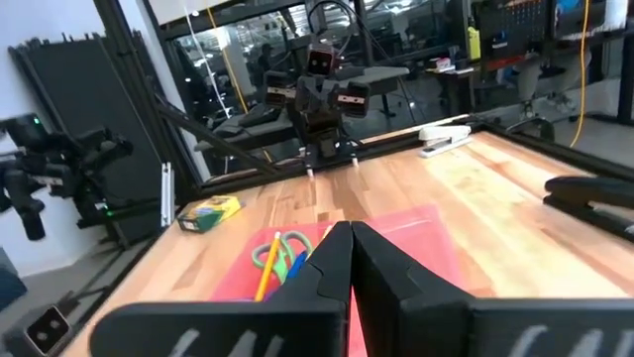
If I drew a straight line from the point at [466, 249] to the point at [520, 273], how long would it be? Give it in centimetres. around 6.3 centimetres
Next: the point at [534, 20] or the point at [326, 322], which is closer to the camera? the point at [326, 322]
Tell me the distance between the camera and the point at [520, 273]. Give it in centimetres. around 31.8 centimetres
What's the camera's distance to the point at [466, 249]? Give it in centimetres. around 37.1 centimetres
